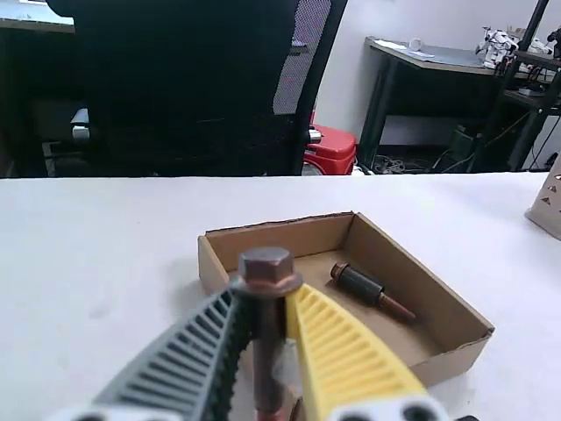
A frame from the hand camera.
How far does the camera sit from the bolt located at 265,264? Tell me briefly.
Answer:
Somewhere near 4.3 inches.
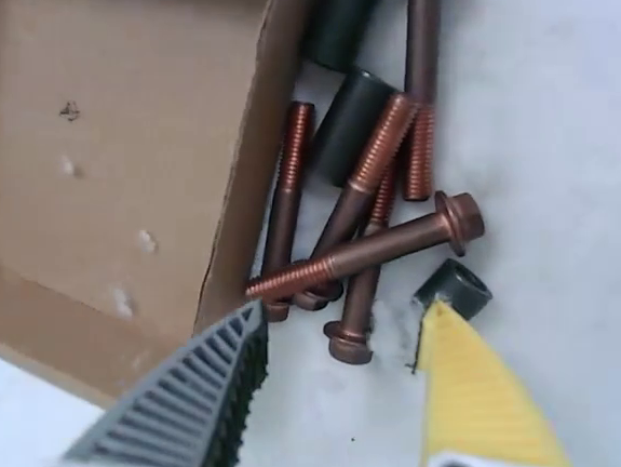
How far does the camera sit from the bolts located at 367,247? Tell me briefly.
Answer:
Somewhere near 6.2 inches.
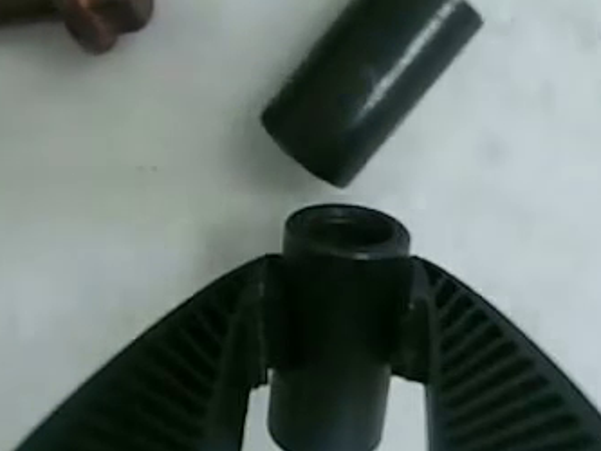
How far does the camera sit from the surface at 233,15? Tell me briefly.
Answer:
Somewhere near 5.2 inches.
